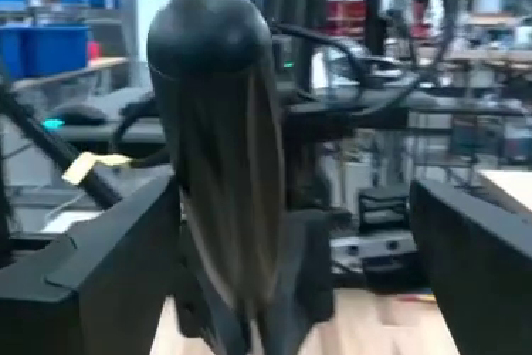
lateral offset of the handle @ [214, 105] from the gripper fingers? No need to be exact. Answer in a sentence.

My estimate is 2 cm to the left.

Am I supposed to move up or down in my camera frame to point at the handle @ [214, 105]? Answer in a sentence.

It has to go up to point at the handle @ [214, 105].

